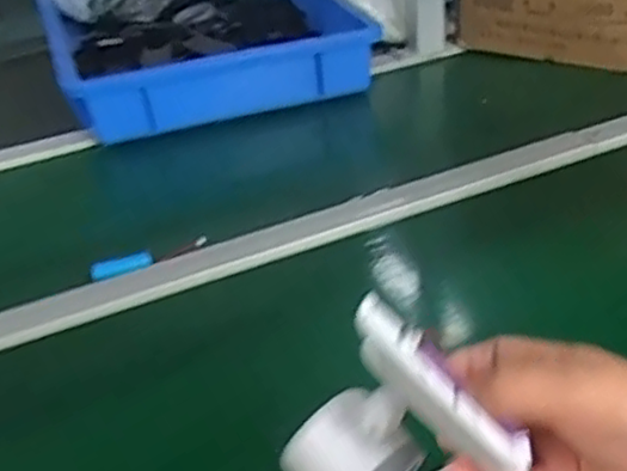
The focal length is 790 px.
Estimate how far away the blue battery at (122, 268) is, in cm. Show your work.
Opposite edges: (89, 273), (153, 258)
Actual size ≈ 5.9 cm
Size in the image = √((153 − 89)² + (273 − 258)²) = 66 px
Distance = focal length × actual size / size in the image = 790 × 5.9 / 66 = 70.6 cm
